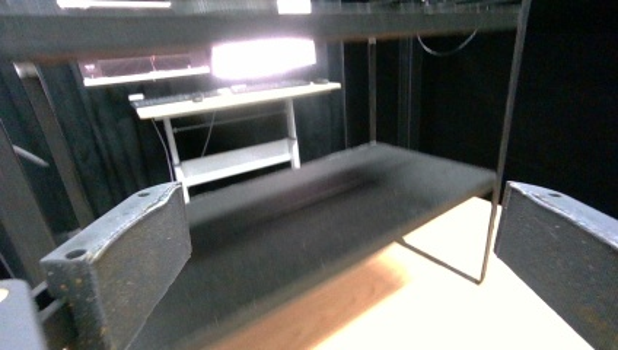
Prompt: How far away does pixel (x=220, y=130) sit from the point where this was shot, in centimetres?
Response: 194.3 centimeters

Prompt: How far apart, point to point, are pixel (x=213, y=25) and pixel (x=277, y=219), in centimetres?
Response: 16.5 centimeters

Prompt: What is the distance between pixel (x=589, y=143) and pixel (x=503, y=43), measured point to point, in centimetres?
Response: 42.7 centimeters

Prompt: So which is further, pixel (x=181, y=67) or pixel (x=589, y=143)?
Response: Pixel (x=181, y=67)

Prompt: For pixel (x=503, y=43) and pixel (x=213, y=25), whose distance to the camera is larger?
Response: Pixel (x=503, y=43)

Prompt: I want to know how far pixel (x=181, y=67) is from pixel (x=206, y=88). Give it in centimetres.
Response: 19.4 centimeters

Prompt: Which is the far one, pixel (x=277, y=219) or pixel (x=206, y=88)?
Response: Pixel (x=206, y=88)

